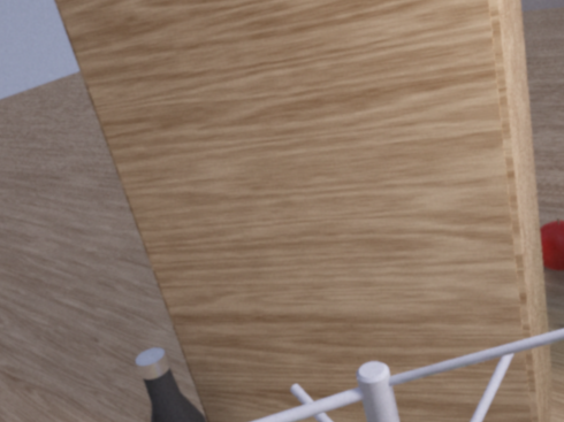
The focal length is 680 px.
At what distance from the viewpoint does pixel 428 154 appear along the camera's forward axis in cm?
53.6

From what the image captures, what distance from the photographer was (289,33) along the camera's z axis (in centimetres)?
53.4

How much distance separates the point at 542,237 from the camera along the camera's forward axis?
1.047 meters

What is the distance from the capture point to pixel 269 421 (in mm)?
362

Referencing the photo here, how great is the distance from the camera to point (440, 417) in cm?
64.5

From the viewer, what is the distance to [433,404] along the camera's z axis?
64.1cm

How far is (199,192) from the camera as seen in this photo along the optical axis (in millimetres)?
629
